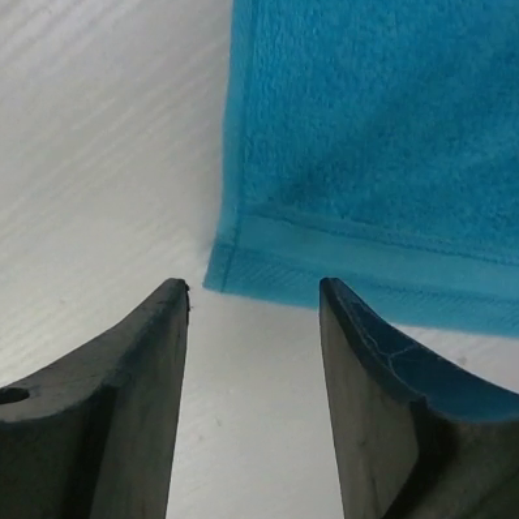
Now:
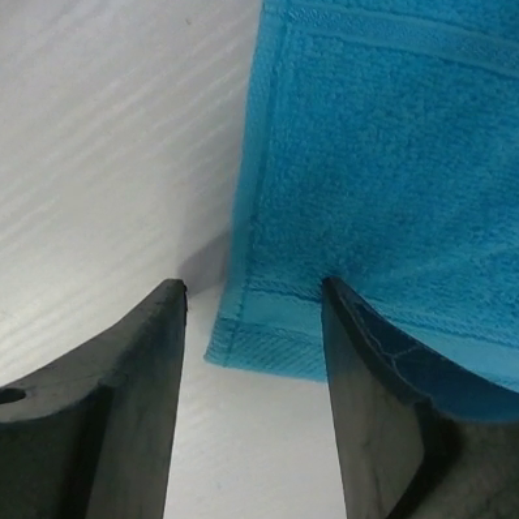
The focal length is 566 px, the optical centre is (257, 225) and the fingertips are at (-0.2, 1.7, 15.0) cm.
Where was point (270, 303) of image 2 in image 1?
[264, 228]
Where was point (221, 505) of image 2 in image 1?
[223, 442]
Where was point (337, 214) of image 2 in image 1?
[319, 127]
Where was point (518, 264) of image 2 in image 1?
[495, 176]
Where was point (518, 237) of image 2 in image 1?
[492, 147]
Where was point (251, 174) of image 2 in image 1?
[237, 88]
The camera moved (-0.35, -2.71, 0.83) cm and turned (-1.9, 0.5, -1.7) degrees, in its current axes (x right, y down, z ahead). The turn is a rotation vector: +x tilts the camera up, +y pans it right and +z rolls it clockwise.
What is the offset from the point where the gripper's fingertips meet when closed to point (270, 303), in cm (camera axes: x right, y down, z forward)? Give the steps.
Match in image 1: (264, 228)
Lens distortion: small
With the camera's turn undone = (264, 228) rotated by (1.9, -0.5, 1.7) degrees = (259, 209)
Disparity in y = 209 - 303 = -94 px
Pixels from centre = 209 - 225 = -16 px
Depth = (focal length · move down - pixels from centre · move ahead) / disparity = (566 · (-2.71) - (-16) · 0.83) / (-94) = (-1533.86 - (-13.28)) / (-94) = -1520.58 / (-94) = 16.2 cm
Right of the camera = (x - centre x) · depth / focal length = (270 - 257) · 16.2 / 566 = 0.4 cm
Down from the camera = (y - centre y) · depth / focal length = (303 - 225) · 16.2 / 566 = 2.2 cm
From the fingertips = (right, down, depth) - fingertips = (0.4, 2.2, 16.2) - (-0.2, 1.7, 15.0) = (0.6, 0.5, 1.2) cm
Is that point where the fingertips would close? maybe
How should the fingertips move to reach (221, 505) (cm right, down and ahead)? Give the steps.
Match in image 1: (223, 442)
Lens distortion: small
With the camera's turn undone = (223, 442) rotated by (1.9, -0.5, 1.7) degrees = (212, 420)
Disparity in y = 420 - 505 = -85 px
Pixels from centre = 420 - 225 = 195 px
Depth = (focal length · move down - pixels from centre · move ahead) / disparity = (566 · (-2.71) - 195 · 0.83) / (-85) = (-1533.86 - 161.85) / (-85) = -1695.71 / (-85) = 19.9 cm
Right of the camera = (x - centre x) · depth / focal length = (221 - 257) · 19.9 / 566 = -1.3 cm
Down from the camera = (y - centre y) · depth / focal length = (505 - 225) · 19.9 / 566 = 9.8 cm
From the fingertips = (right, down, depth) - fingertips = (-1.3, 9.8, 19.9) - (-0.2, 1.7, 15.0) = (-1.1, 8.1, 4.9) cm
Is that point where the fingertips would close? no
